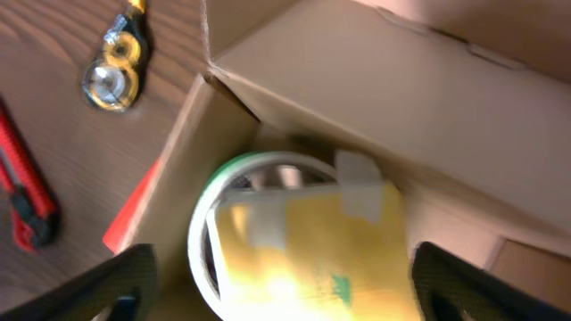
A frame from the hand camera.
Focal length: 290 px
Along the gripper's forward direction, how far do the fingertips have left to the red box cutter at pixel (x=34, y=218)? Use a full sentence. Counting only the direction the gripper points, the red box cutter at pixel (x=34, y=218) is ahead of the jaw tips by 4.5 inches.
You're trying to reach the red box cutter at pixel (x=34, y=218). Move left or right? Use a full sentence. Compared with the jaws, the red box cutter at pixel (x=34, y=218) is off to the left.
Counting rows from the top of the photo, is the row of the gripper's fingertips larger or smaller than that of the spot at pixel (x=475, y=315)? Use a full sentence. The row number is smaller for the gripper's fingertips.
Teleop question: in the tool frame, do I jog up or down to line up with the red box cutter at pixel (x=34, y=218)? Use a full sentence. To aim directly at the red box cutter at pixel (x=34, y=218), the end effector must shift, in its own frame, down.
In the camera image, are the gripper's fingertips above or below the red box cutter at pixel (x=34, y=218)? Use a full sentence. In the camera image, the gripper's fingertips are below the red box cutter at pixel (x=34, y=218).
